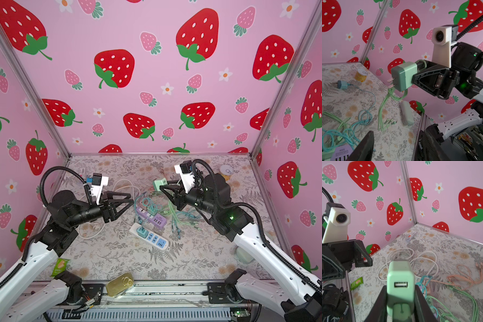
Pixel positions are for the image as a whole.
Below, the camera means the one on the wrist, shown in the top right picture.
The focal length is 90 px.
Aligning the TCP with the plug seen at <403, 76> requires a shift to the right.
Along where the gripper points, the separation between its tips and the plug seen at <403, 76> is 8.9 centimeters.
